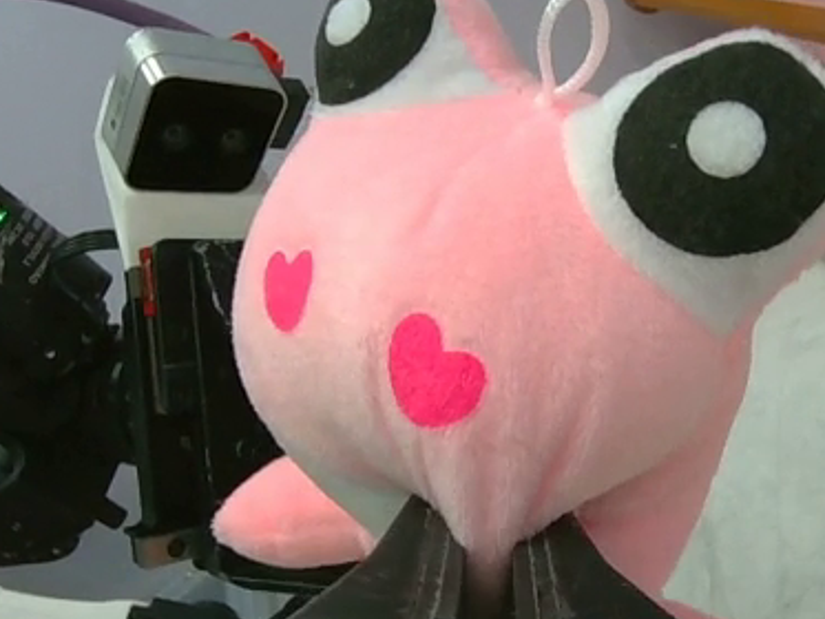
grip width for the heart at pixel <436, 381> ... 1.0 cm
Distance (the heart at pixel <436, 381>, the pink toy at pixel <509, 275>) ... 1.7 cm
